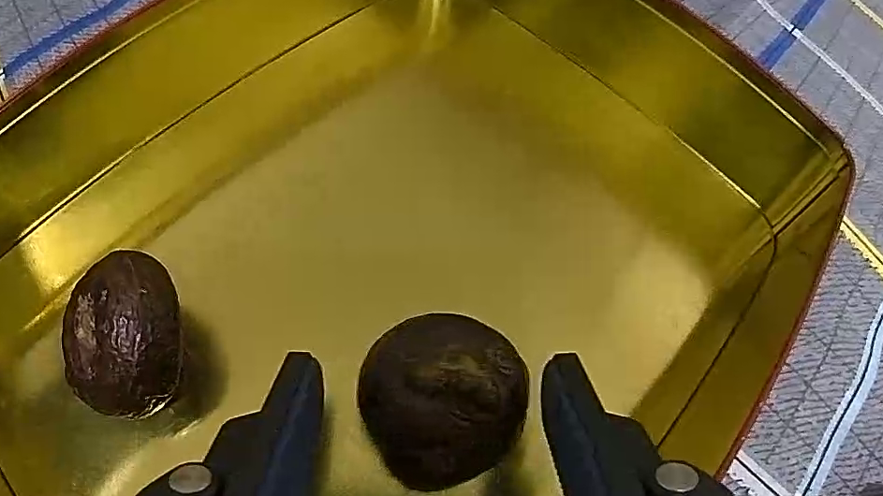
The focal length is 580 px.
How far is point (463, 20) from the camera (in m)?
0.217
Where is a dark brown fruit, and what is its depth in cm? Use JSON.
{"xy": [441, 393], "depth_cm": 11.6}
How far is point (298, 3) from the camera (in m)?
0.184
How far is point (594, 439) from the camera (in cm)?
8.4
